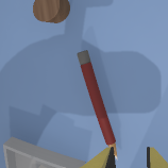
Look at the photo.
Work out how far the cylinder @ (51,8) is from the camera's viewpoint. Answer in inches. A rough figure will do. 7
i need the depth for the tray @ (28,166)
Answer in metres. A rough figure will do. 0.28
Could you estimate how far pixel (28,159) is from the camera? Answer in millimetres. 275
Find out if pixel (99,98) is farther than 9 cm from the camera Yes.
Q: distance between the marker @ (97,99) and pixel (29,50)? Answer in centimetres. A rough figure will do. 10
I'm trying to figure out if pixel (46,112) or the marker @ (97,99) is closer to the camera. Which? marker @ (97,99)
